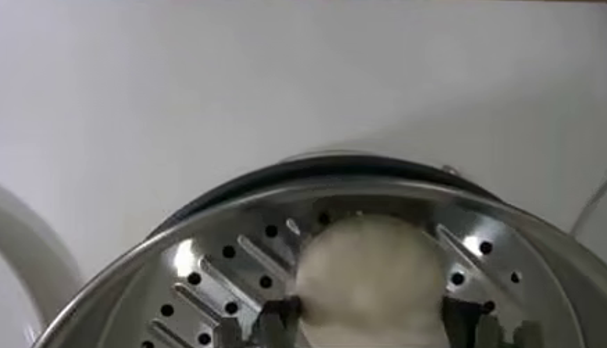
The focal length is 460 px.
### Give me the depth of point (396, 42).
37.6 centimetres.

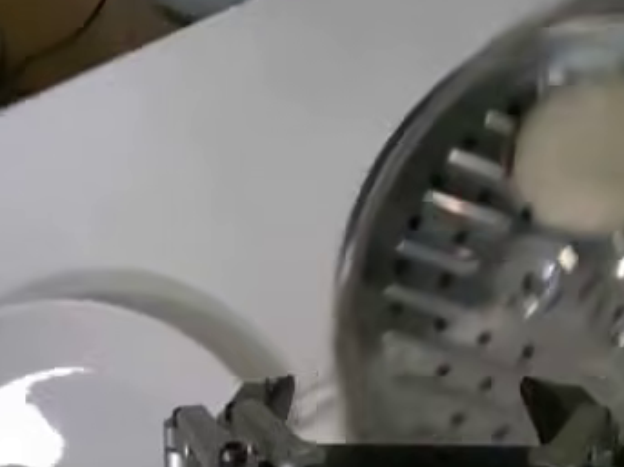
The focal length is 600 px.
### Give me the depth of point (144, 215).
45.8 centimetres.

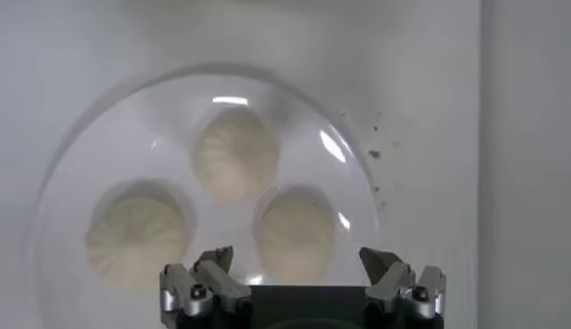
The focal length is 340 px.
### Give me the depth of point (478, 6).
44.2 centimetres.

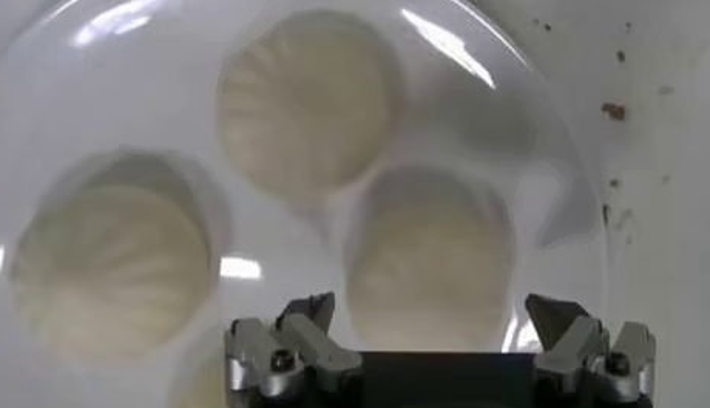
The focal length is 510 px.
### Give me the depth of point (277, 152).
25.6 centimetres.

